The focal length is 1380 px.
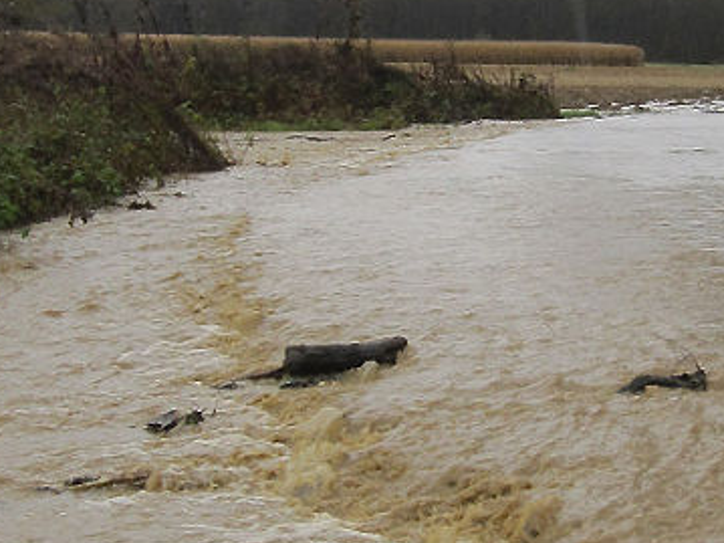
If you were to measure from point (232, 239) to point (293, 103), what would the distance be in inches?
665

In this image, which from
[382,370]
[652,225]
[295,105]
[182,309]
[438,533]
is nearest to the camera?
[438,533]

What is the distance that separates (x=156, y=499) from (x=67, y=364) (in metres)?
2.25

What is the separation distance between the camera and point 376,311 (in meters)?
7.75

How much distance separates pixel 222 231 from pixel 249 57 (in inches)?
690

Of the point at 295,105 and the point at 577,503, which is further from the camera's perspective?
the point at 295,105

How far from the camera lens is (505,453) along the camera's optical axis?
5.04 metres

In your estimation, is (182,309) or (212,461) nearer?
(212,461)

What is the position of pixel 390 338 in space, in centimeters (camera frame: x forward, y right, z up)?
(681, 14, -32)

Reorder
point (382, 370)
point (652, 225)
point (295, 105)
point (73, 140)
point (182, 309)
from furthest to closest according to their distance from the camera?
1. point (295, 105)
2. point (73, 140)
3. point (652, 225)
4. point (182, 309)
5. point (382, 370)

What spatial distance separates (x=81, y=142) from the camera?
14131 mm

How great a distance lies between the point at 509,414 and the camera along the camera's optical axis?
5.54 meters

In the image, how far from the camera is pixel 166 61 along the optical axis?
74.7ft

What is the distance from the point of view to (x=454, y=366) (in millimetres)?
6386

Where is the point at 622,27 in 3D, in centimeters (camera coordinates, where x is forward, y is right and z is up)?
(6645, 1280, 1202)

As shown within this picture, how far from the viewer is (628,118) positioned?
30799 millimetres

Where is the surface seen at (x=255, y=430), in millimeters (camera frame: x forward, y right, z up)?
(5616, -417, -629)

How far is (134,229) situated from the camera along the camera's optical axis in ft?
38.7

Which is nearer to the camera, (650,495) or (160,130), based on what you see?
(650,495)

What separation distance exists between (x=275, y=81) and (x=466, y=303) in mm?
20508

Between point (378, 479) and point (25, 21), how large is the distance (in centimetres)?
2258

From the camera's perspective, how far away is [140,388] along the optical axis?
21.0 ft

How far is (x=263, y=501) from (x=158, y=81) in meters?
14.4
